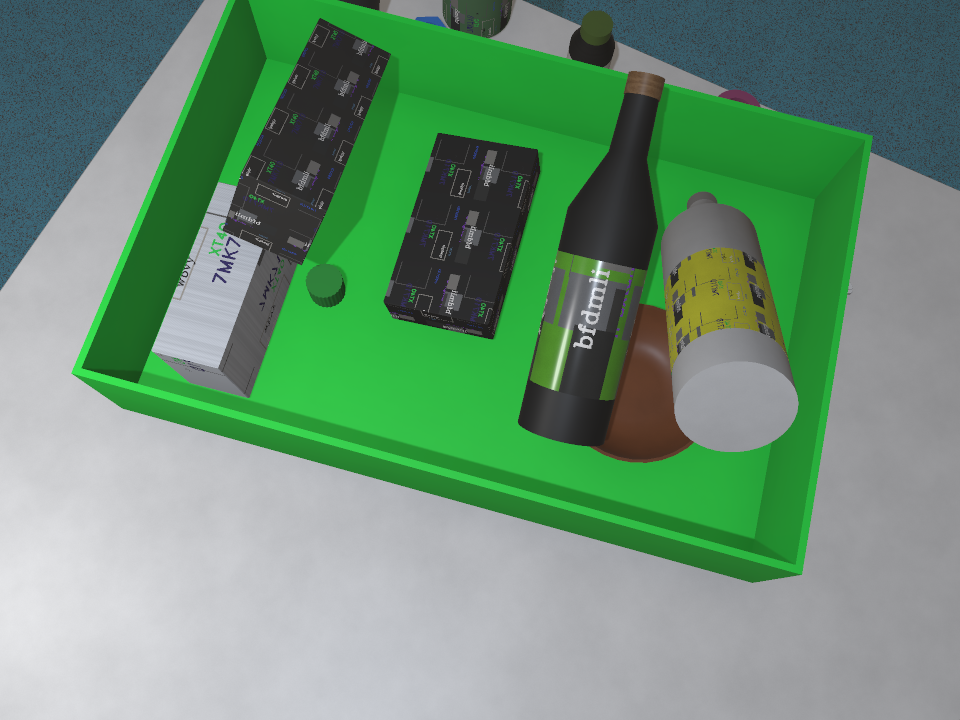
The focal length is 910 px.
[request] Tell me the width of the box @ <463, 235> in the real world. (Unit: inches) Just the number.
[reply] 4.2
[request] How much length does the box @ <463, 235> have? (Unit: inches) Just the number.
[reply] 7.5
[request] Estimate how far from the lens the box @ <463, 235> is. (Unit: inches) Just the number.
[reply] 33.5
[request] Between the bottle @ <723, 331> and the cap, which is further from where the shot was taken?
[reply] cap
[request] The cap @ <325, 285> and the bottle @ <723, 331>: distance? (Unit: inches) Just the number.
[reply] 14.9
